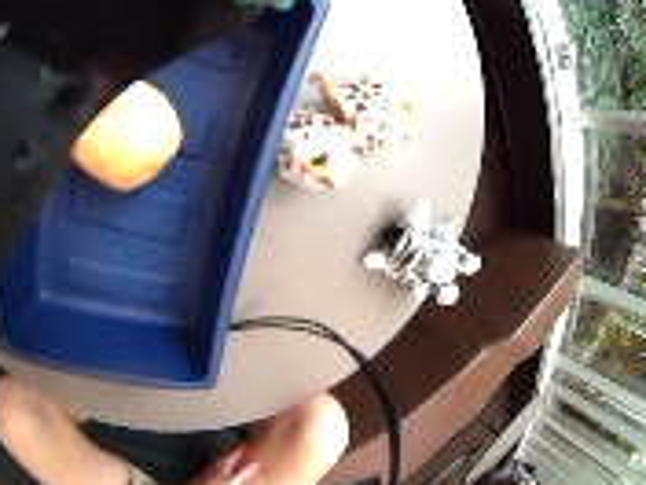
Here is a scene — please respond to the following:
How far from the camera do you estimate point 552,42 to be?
27.20 inches

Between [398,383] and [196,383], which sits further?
[398,383]

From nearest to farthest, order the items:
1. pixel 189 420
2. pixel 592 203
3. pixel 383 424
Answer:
1. pixel 189 420
2. pixel 383 424
3. pixel 592 203

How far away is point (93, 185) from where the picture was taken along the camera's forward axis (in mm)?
235

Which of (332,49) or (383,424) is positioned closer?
(332,49)

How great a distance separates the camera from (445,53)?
13.70 inches

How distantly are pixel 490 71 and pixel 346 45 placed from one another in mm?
1098

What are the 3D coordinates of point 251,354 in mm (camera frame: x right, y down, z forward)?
(-105, 165, 390)

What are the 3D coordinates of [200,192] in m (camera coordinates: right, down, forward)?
(-0.136, -0.052, 0.289)

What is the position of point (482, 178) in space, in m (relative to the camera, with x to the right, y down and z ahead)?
(0.745, -0.289, 1.147)

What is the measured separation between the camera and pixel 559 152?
871 millimetres

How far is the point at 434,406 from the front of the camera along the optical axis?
800 millimetres

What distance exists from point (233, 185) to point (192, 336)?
0.19 metres

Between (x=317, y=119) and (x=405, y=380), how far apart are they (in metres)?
0.88

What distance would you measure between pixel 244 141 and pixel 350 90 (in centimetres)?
12.6

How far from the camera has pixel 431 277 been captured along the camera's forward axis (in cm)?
38.8

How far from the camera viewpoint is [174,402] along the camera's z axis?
0.36m

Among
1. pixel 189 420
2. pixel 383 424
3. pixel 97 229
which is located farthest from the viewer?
pixel 383 424

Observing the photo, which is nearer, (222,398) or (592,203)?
(222,398)

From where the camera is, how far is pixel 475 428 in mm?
2596

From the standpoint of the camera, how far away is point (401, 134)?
288mm

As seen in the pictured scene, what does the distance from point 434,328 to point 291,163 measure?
3.060 feet

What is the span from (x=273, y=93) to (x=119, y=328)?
1.001 feet
